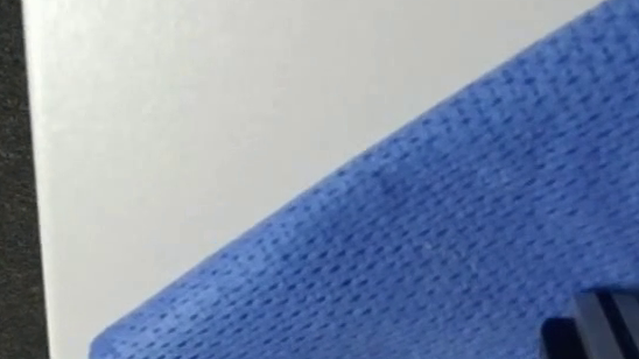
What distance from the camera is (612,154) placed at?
0.493ft

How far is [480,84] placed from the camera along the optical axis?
0.15m

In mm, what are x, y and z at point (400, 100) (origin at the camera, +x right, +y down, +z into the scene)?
(16, -16, 171)

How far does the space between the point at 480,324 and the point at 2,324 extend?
4.743 ft

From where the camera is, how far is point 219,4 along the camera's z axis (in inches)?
6.94

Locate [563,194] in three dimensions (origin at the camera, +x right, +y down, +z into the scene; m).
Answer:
(0.046, 0.002, 0.156)

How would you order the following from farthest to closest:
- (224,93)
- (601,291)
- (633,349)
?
(224,93)
(601,291)
(633,349)

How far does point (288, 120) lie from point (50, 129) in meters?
0.06

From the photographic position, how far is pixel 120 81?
0.19 m

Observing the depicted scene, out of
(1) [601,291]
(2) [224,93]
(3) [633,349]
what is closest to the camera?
(3) [633,349]

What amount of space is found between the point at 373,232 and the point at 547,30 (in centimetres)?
5.1

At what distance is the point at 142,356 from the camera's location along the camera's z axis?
190 millimetres

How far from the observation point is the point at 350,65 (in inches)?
6.77

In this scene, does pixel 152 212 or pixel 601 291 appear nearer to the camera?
pixel 601 291

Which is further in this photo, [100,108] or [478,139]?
[100,108]

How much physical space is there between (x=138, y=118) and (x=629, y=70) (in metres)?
0.10

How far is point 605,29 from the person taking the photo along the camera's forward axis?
144 millimetres

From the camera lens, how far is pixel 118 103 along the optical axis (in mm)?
192

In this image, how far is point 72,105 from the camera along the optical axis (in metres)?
0.20

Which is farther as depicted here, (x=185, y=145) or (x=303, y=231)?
(x=185, y=145)

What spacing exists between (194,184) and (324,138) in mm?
33

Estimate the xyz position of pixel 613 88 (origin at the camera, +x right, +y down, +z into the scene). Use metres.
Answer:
(0.052, -0.016, 0.146)

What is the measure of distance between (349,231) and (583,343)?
0.05 metres
